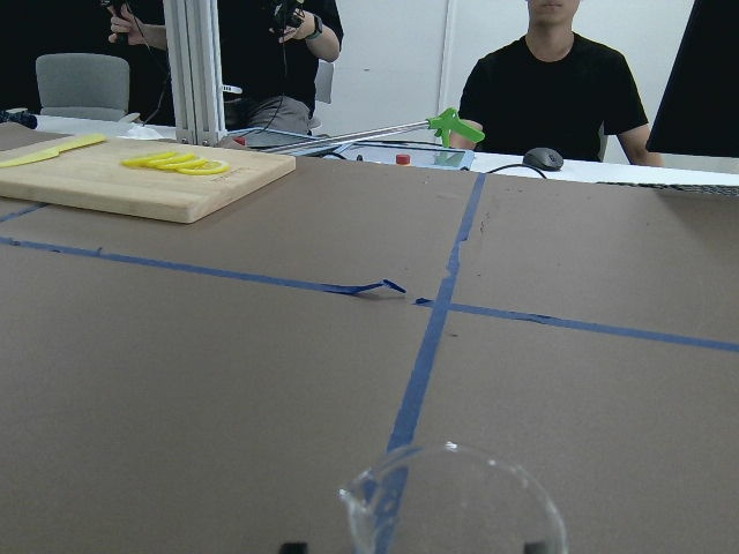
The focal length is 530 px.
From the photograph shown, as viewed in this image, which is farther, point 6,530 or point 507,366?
point 507,366

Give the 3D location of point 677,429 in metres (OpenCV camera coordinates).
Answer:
(0.144, 0.073, 0.250)

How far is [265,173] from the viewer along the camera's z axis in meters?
0.601

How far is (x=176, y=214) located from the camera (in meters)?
0.479

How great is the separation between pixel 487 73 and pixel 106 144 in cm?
122.2

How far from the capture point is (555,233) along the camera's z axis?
50.0 cm

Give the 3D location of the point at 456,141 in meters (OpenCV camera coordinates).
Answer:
(0.220, -0.343, 1.368)

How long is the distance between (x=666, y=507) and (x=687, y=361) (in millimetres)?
124

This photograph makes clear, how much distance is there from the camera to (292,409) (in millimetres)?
252

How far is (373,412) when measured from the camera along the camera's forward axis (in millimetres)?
252

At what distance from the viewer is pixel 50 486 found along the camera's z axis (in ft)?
0.668

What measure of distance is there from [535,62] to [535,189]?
108.5 centimetres

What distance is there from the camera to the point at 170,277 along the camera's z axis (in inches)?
14.96

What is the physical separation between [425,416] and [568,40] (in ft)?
5.191

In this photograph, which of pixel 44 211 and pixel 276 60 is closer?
pixel 44 211

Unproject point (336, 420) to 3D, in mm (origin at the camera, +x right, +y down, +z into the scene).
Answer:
(-16, 67, 246)

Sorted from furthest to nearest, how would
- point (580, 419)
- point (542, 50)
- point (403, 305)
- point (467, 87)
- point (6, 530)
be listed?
point (467, 87), point (542, 50), point (403, 305), point (580, 419), point (6, 530)

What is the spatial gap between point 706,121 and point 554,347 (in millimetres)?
546

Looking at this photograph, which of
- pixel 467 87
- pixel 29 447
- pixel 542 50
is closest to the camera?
pixel 29 447

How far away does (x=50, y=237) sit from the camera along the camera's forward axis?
43.9 cm

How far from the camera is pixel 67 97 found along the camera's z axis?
2592 millimetres

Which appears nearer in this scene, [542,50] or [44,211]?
[44,211]
